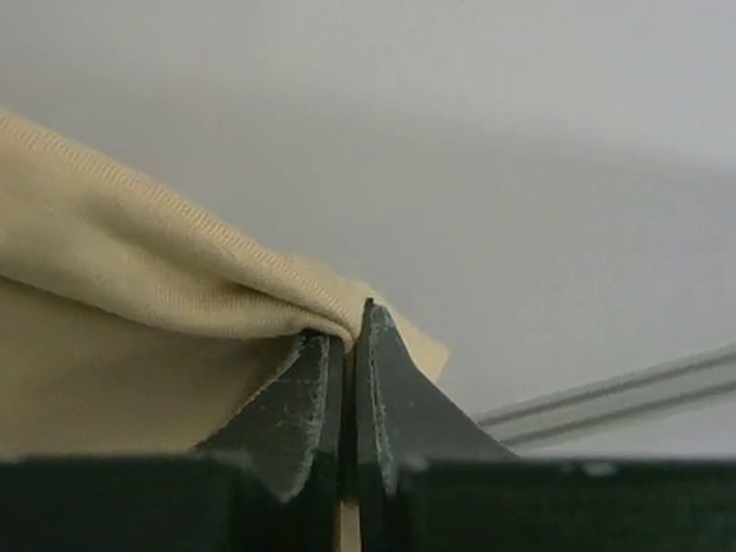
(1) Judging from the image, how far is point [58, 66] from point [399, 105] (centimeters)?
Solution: 25.9 cm
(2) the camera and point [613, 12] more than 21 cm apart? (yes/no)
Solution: yes
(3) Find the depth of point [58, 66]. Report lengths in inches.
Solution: 21.2 in
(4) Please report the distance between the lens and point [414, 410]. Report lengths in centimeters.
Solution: 9.4 cm
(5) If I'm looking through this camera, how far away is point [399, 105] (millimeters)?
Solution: 528 mm
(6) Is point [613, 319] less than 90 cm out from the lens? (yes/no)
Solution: yes
